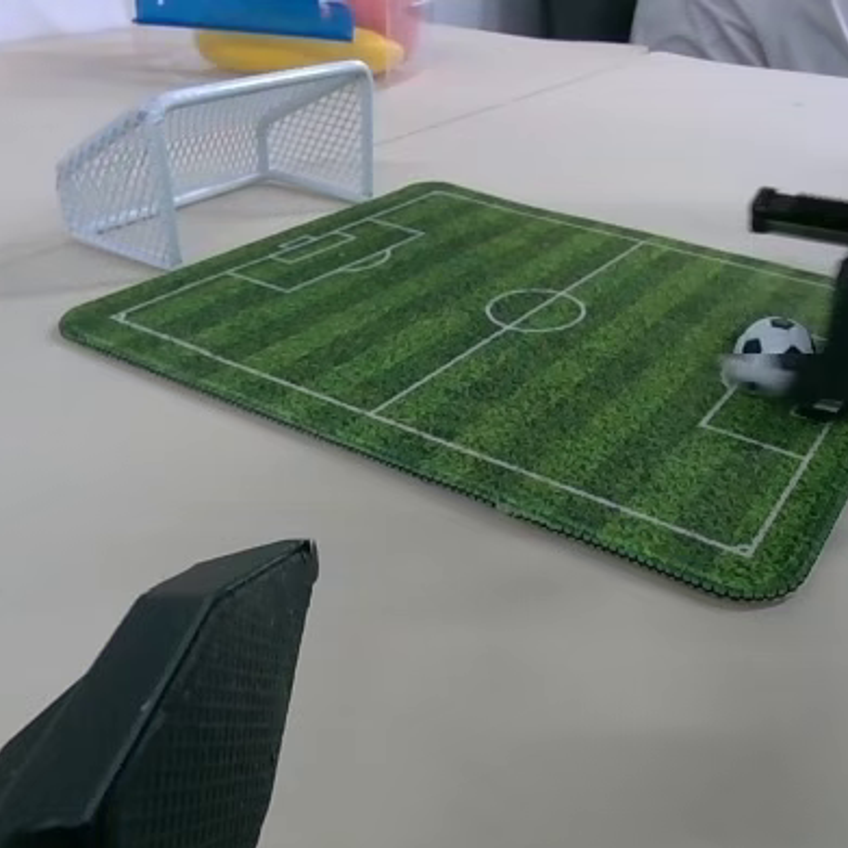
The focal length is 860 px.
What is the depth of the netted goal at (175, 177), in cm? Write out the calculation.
True size ≈ 12.7 cm
Opposite edges: (61, 218), (372, 108)
Size in the image = sqrt((372 - 61)^2 + (218 - 108)^2) = 330 px
Distance = focal length * true size / size in the image = 860 * 12.7 / 330 = 33.1 cm
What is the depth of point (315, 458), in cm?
21.4
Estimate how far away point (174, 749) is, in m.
0.07
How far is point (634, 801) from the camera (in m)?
0.14
